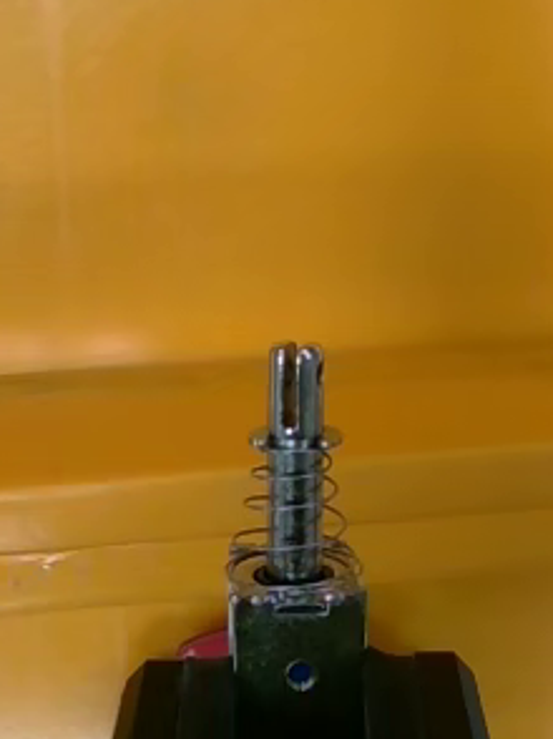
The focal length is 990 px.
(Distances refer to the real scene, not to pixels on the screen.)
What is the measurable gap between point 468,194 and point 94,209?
103mm

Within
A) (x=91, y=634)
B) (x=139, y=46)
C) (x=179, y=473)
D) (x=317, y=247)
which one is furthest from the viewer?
(x=91, y=634)

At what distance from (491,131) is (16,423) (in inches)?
5.80

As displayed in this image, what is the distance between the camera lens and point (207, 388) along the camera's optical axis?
0.267m

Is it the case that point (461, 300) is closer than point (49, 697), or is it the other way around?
point (461, 300)

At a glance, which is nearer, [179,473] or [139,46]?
[179,473]

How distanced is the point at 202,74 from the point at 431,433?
11.1 centimetres

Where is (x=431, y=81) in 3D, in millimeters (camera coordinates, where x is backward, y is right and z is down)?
(-260, 42, -78)

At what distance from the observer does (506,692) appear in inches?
12.49

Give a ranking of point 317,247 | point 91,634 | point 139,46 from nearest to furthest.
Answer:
point 139,46
point 317,247
point 91,634

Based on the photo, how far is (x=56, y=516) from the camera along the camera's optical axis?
22.2cm

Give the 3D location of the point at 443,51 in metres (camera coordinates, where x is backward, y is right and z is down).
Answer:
(-0.258, 0.045, -0.086)

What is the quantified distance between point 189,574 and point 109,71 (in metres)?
0.128

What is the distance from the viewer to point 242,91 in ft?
0.846

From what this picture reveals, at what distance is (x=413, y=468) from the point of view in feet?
0.736

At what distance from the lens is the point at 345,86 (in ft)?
0.851

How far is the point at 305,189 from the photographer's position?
0.267m

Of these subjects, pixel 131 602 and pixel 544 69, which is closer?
pixel 131 602

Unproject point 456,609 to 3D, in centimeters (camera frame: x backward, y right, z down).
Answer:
(-30.7, 5.4, 7.1)

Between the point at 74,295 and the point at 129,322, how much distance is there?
0.017m

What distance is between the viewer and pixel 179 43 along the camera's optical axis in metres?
0.253

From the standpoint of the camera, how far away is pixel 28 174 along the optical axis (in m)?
0.261
